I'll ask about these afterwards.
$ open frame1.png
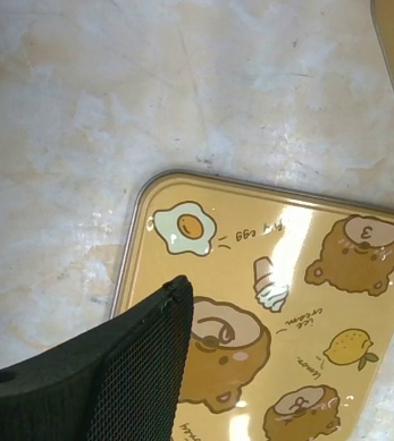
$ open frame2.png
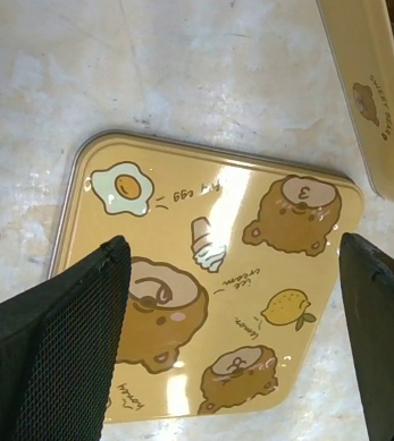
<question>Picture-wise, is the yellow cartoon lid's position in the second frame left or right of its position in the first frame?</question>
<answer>left</answer>
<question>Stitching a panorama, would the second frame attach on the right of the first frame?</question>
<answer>yes</answer>
